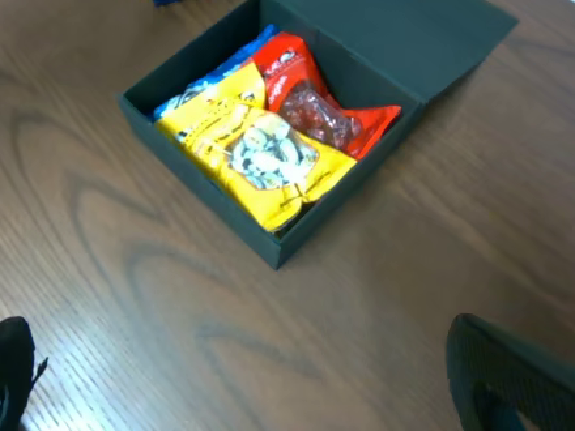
Relative to the end effector, the red packet at x=349, y=129 falls on the right.
The remaining forward travel before the fingers are even with the red packet at x=349, y=129 is 11.3 inches.
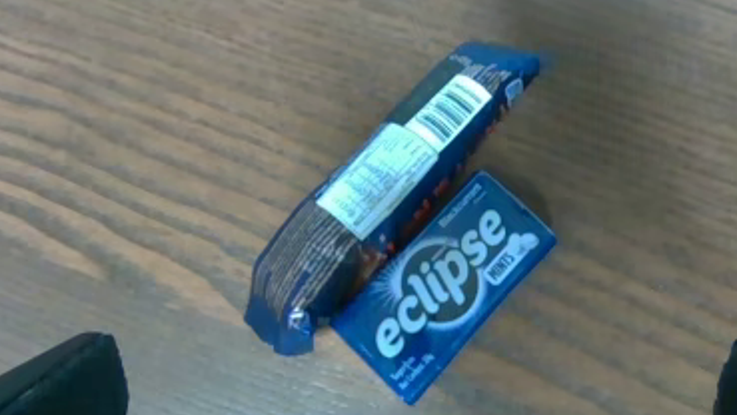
The remaining forward travel before the fingers are even with the blue pack at x=426, y=302 is 4.0 inches.
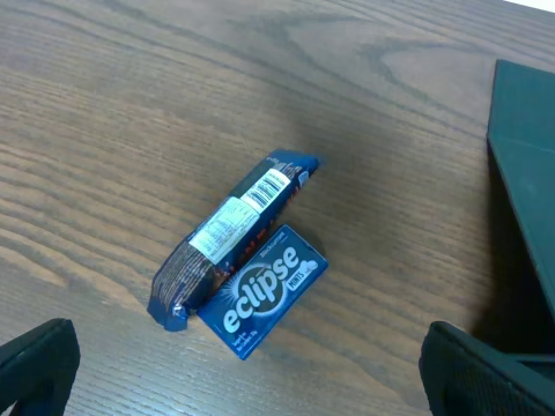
The remaining forward travel before the fingers are even with the blue pack at x=258, y=295 is 4.1 inches.
